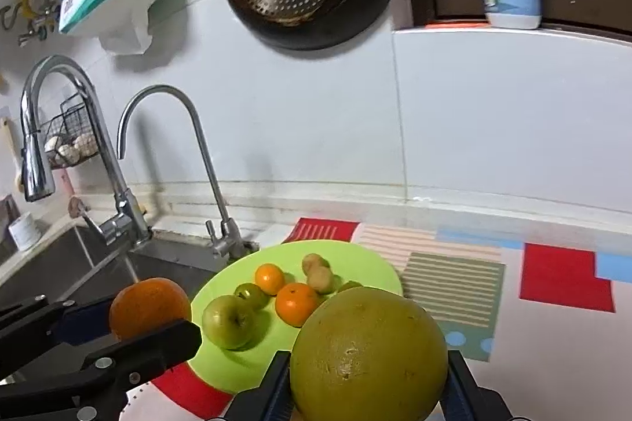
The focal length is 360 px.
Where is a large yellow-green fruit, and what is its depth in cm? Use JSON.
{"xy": [369, 365], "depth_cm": 8.9}
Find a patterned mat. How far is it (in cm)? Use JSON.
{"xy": [594, 339], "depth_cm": 26.9}
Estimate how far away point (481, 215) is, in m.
0.390
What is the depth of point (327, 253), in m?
0.402
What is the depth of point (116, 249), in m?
0.572
